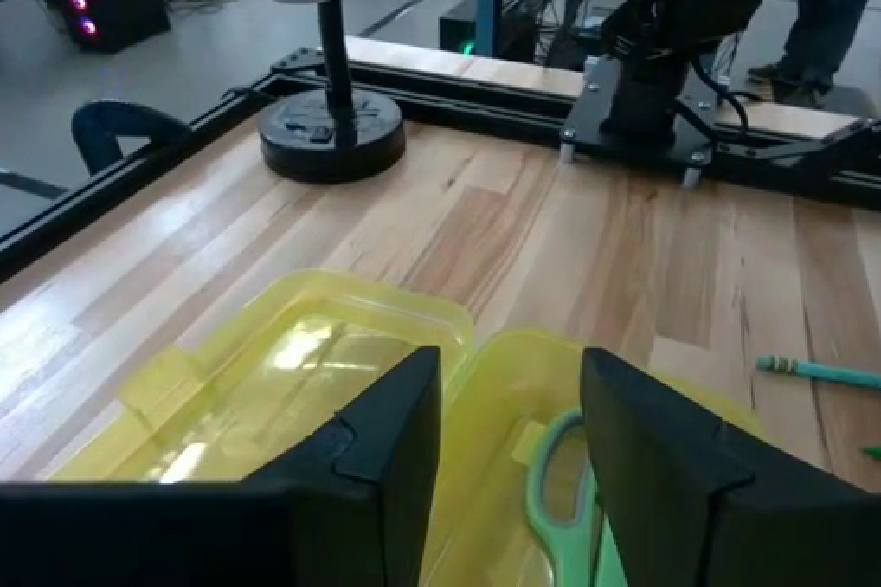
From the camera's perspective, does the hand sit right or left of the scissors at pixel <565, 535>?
left
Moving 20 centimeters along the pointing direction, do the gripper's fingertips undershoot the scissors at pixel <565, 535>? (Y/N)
N.
